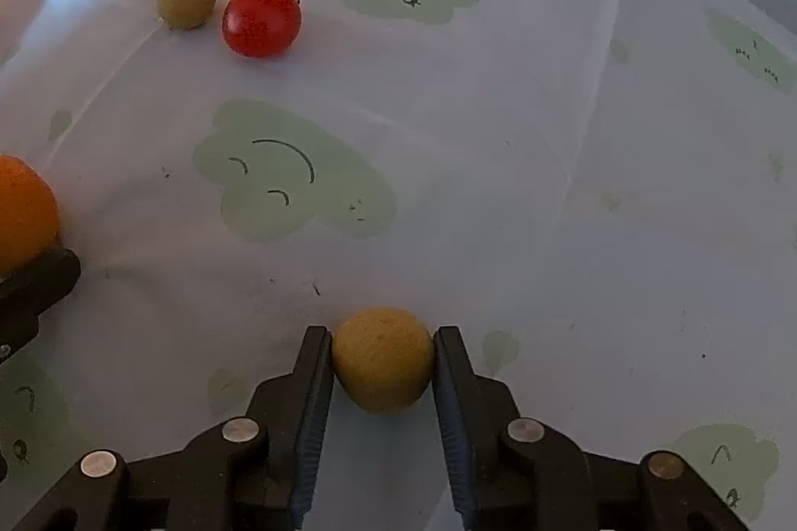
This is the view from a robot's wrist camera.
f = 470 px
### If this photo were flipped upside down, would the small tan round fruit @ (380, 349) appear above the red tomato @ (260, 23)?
Yes.

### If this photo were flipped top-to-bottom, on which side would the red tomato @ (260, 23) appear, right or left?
Left.

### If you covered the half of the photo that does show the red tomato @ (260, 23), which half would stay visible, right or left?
Right.

